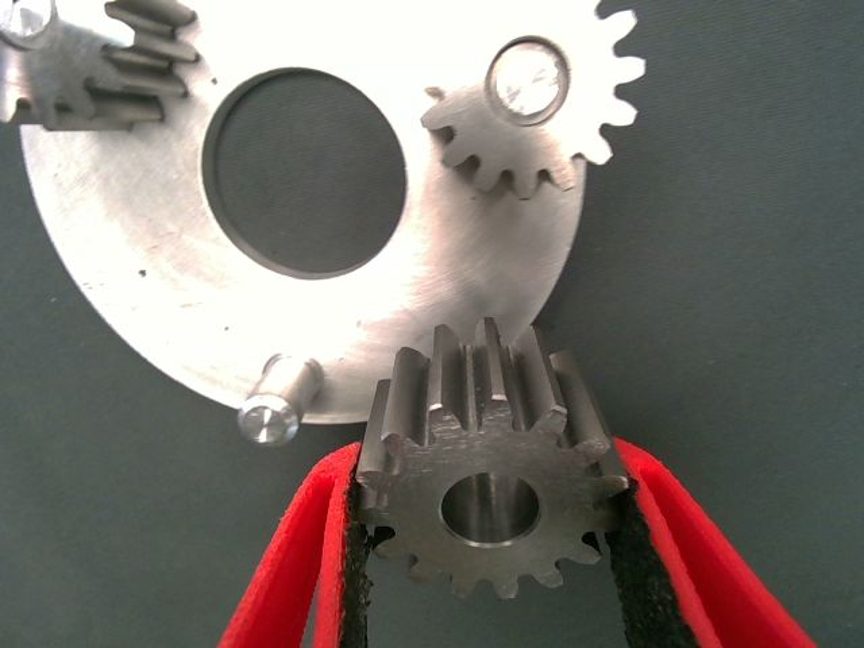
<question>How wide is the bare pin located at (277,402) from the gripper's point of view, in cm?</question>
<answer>roughly 1.3 centimeters</answer>
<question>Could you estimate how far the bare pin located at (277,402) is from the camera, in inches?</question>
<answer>About 4.8 inches from the camera.</answer>
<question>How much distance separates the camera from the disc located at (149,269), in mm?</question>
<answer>That's 134 millimeters.</answer>
